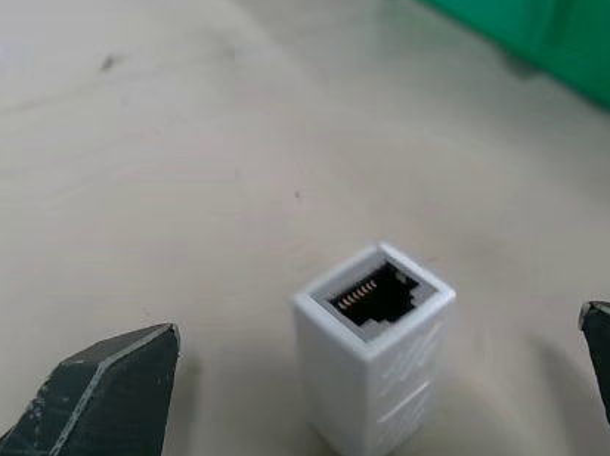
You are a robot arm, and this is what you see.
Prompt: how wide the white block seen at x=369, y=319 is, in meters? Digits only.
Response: 0.030

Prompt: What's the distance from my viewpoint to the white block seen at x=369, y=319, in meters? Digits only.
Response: 0.092

